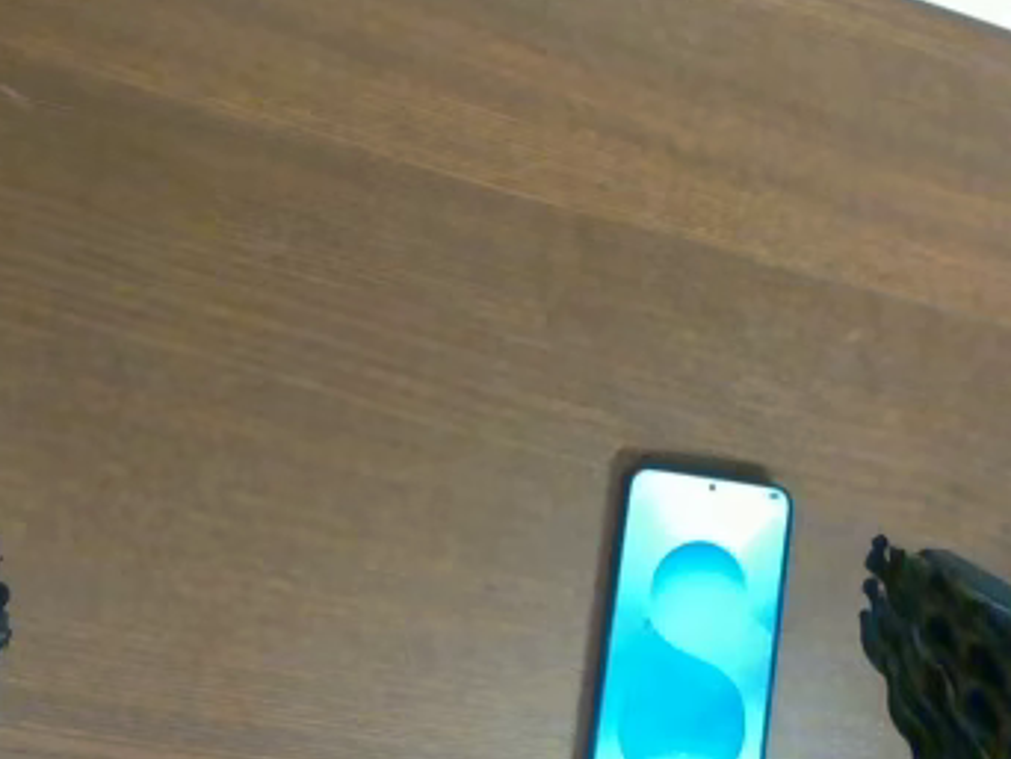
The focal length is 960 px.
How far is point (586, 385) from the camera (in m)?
0.42
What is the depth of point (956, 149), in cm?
46.8
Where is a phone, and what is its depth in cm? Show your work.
Location: (699, 565)
Edges: (603, 620), (776, 640)
Span in the image = sqrt((776 - 603)**2 + (640 - 620)**2) = 174 px
Real span ~ 7.7 cm
Depth = focal length * real span / span in the image = 960 * 7.7 / 174 = 42.5 cm
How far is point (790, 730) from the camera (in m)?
0.41
